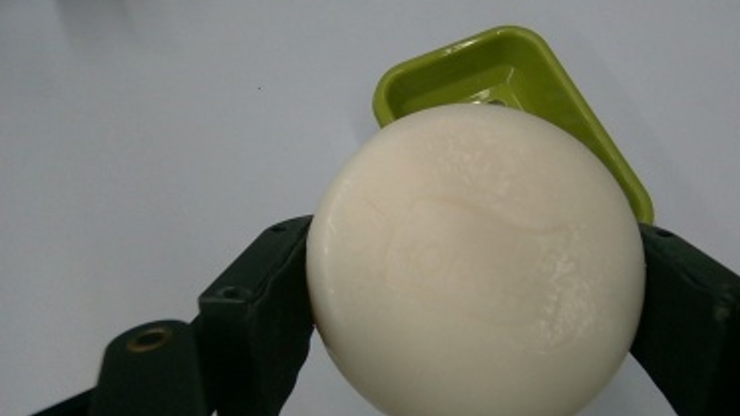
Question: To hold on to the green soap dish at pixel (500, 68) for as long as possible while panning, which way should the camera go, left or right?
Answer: right

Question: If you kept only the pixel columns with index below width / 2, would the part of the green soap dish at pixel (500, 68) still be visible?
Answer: no

